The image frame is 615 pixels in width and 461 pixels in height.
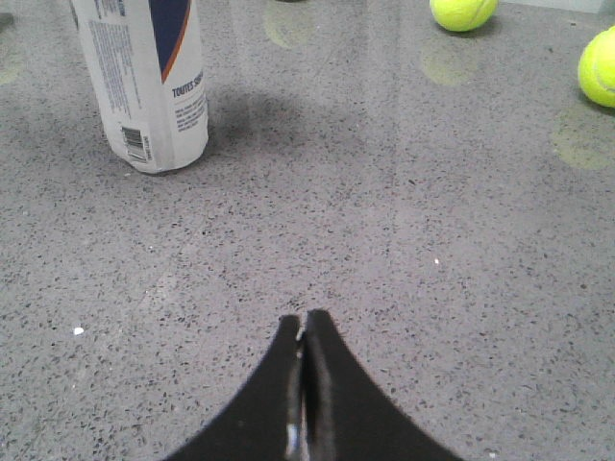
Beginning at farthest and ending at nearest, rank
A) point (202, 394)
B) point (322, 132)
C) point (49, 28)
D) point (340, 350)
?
point (49, 28), point (322, 132), point (202, 394), point (340, 350)

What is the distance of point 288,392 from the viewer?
0.078m

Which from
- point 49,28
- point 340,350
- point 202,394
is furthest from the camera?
point 49,28

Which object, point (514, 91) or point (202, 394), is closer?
point (202, 394)

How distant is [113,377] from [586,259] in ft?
0.911

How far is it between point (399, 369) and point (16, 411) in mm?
189

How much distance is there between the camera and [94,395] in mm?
236

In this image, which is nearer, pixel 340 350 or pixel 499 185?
pixel 340 350

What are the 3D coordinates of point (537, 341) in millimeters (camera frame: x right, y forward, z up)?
(123, 252, -64)

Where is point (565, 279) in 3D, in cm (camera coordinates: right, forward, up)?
(15.3, 28.0, -3.5)

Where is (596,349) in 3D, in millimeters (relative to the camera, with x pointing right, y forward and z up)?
(152, 248, -67)

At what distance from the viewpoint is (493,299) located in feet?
0.888

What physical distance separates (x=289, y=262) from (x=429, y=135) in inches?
6.66

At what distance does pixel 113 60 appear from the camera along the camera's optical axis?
29.1cm

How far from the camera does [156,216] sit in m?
0.321

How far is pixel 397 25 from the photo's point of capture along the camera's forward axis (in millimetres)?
525

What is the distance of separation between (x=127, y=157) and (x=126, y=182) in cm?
1.9

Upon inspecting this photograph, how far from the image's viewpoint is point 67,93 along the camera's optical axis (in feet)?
1.423

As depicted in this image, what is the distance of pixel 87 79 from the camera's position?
451mm

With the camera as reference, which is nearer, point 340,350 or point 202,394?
point 340,350

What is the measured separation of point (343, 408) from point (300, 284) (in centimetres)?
20.8

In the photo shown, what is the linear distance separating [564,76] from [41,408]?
0.481 meters

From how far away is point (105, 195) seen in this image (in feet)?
1.104
